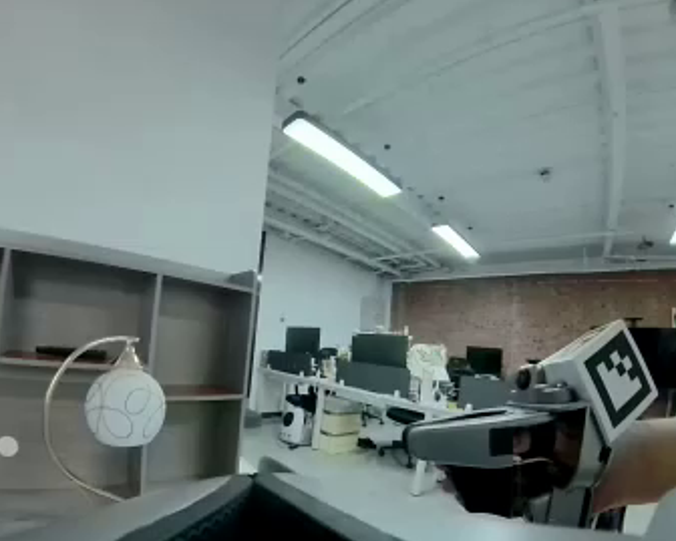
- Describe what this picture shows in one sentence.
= It shows an indoor office space with shelving and a curved lamp on the left, and desks, monitors and a brick wall farther back on the right.
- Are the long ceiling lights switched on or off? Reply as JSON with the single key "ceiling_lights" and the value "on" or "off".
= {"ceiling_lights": "on"}
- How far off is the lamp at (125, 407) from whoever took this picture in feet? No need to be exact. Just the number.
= 1
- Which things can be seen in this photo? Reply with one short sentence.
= There is a lamp with a round shade, a shelf unit, desks with monitors, ceiling lights, and a device with a black-and-white square marker.
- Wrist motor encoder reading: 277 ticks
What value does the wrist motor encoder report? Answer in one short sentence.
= The wrist motor encoder reads 277 ticks.
